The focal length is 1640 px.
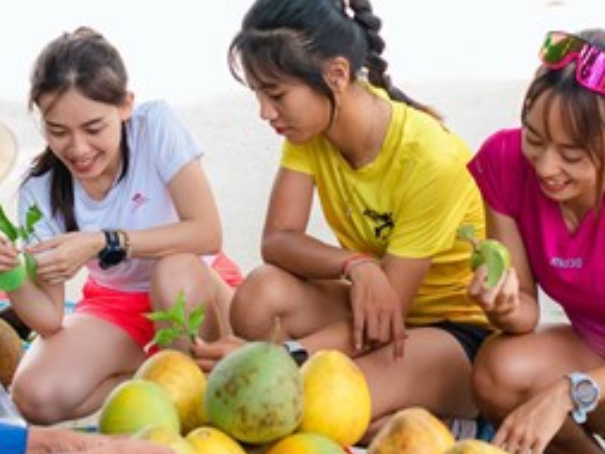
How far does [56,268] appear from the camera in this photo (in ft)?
11.0

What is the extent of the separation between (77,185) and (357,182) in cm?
64

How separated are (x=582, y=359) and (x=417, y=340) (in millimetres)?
372

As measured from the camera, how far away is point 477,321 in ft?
11.3

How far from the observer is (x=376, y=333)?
10.7 feet

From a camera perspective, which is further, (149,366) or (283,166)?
(283,166)

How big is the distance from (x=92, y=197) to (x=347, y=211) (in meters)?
0.57

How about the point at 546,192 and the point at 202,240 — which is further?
the point at 202,240

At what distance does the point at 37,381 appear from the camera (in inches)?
136

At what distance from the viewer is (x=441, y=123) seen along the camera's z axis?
11.4 feet

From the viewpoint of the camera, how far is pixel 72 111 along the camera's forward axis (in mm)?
3310

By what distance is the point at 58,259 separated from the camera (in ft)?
11.0

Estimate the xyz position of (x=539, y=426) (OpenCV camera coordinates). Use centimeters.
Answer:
(39, 33, 275)

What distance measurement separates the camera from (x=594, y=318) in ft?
10.2

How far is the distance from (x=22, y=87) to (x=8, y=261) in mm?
3981

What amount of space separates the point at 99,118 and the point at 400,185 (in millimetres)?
629

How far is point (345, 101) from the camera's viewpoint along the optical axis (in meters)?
3.29

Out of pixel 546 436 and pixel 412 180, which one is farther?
pixel 412 180

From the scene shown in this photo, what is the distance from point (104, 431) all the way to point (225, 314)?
90 centimetres

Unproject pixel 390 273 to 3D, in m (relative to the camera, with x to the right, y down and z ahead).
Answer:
(0.18, 0.09, 3.31)

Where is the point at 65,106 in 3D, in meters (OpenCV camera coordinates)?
(-0.48, -0.24, 3.31)
